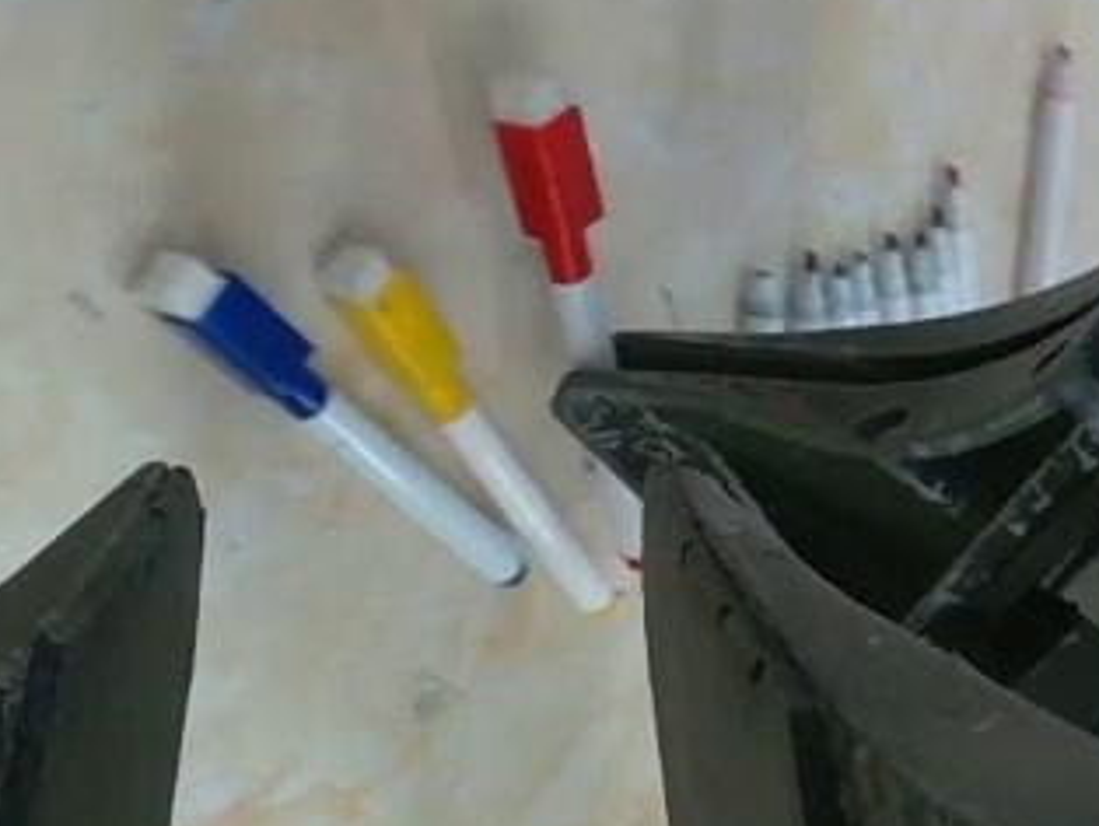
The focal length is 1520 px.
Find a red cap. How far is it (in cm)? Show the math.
Location: (540, 127)
Edges: (526, 78), (577, 282)
Size in pixels = √((577 - 526)² + (282 - 78)²) = 210 px
True size ≈ 4.0 cm
Distance from the camera = focal length × true size / size in pixels = 1520 × 4.0 / 210 = 29.0 cm
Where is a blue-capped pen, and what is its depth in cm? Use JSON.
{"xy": [190, 292], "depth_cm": 24.7}
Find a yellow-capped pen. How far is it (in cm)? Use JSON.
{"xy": [397, 327], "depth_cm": 27.5}
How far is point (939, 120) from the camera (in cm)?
40.8
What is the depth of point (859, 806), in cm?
7.8
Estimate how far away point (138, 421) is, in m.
0.257
